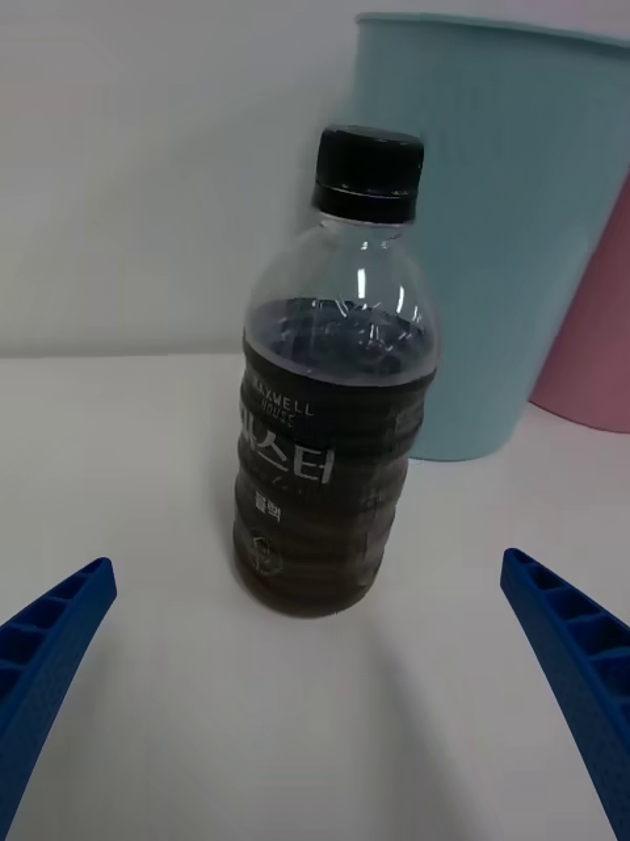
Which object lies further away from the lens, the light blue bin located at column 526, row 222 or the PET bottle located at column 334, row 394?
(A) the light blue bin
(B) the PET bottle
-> A
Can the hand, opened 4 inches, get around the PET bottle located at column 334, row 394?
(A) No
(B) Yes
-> B
